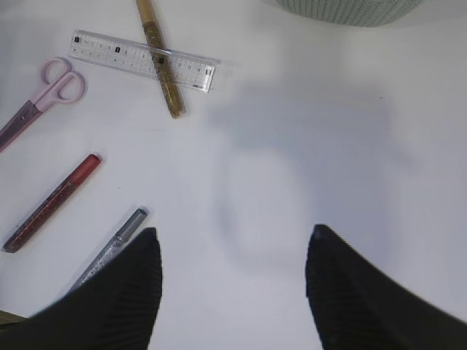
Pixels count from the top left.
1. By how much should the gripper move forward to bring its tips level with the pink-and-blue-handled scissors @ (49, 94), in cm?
26.9 centimetres from the fingertips.
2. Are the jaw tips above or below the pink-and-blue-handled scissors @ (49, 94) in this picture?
The jaw tips appear below the pink-and-blue-handled scissors @ (49, 94) in the picture.
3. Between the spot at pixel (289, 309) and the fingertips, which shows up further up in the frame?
The fingertips are further up in the frame.
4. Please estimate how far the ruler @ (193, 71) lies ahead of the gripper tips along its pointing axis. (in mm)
253 millimetres forward.
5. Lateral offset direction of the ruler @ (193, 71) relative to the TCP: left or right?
The ruler @ (193, 71)? left.
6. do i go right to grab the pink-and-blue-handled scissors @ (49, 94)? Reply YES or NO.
NO
